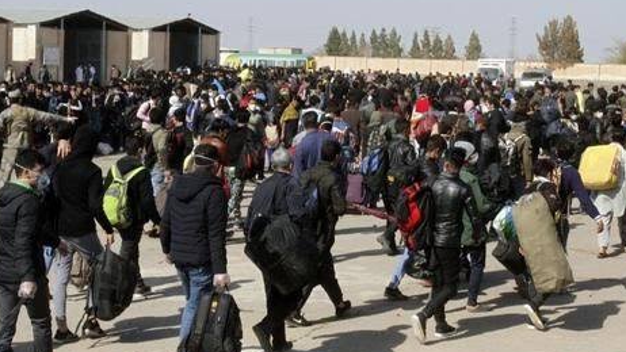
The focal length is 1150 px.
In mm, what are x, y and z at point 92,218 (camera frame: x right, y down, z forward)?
(-1854, 360, 9750)

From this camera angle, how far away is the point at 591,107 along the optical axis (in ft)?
73.9

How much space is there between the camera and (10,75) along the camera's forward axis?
38598 mm

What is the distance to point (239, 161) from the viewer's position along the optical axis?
14.2 metres

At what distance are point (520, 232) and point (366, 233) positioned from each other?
5.79 m

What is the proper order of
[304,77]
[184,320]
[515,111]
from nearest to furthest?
[184,320]
[515,111]
[304,77]

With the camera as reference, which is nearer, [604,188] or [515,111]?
[604,188]

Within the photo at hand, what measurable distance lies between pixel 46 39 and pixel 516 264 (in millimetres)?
36203

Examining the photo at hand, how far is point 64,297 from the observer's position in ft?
30.9

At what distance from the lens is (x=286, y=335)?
31.8 feet

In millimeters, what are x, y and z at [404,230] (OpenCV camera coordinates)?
(744, 446, 9312)

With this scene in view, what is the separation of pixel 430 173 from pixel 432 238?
1.69 metres

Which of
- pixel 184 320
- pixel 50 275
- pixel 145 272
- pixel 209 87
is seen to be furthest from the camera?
pixel 209 87

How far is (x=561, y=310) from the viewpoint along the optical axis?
1064 centimetres

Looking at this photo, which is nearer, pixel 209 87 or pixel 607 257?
pixel 607 257

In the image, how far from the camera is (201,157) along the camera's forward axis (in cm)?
787

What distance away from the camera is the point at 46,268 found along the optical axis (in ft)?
28.6

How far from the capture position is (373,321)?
1019 cm

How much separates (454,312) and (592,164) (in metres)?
3.33

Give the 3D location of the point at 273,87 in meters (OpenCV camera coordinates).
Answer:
(-1.05, -2.33, 30.20)

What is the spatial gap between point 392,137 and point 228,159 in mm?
2016

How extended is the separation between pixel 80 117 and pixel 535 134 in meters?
9.71

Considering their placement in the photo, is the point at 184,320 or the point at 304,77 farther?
the point at 304,77
